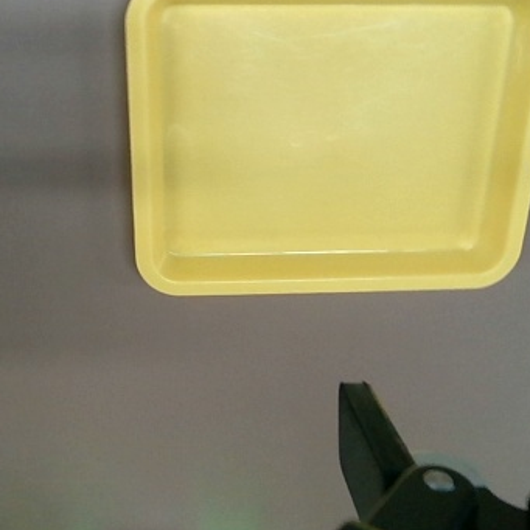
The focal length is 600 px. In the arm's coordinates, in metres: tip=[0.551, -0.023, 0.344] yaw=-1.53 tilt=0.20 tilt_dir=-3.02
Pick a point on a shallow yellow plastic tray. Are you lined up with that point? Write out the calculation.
Shallow yellow plastic tray: at (153, 126)
Where the gripper would land: (177, 117)
Error right in the image: about -0.019 m
Error up in the image: about -0.003 m
Image right, in the arm's axes = (cos(yaw), sin(yaw)) = (cos(-1.53), sin(-1.53)) = (0.041, -0.999)
Image up, in the arm's axes = (-sin(yaw), cos(yaw)) = (0.999, 0.041)
Move = error right * image right + error up * image up = -0.019 * (0.041, -0.999) + (-0.003) * (0.999, 0.041) = (-0.004, 0.019) m
New position = tip + move = (0.551, -0.023) + (-0.004, 0.019) = (0.547, -0.004) m
Length of the move = sqrt((-0.004)^2 + 0.019^2) = 0.019 m
Lined up (within 0.02 m)? 0.019 < 0.02, so yes
